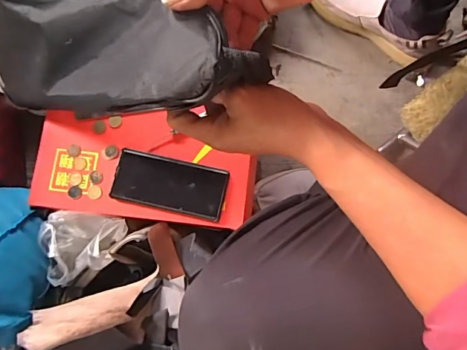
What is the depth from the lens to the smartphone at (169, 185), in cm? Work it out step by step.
Edge pixels: (114, 173), (225, 198)
True size across the view ≈ 16.3 cm
Size in pixels = √((225 - 114)² + (198 - 173)²) = 114 px
Focal length ≈ 430 px
Distance = focal length · true size / size in pixels = 430 · 16.3 / 114 = 61.5 cm
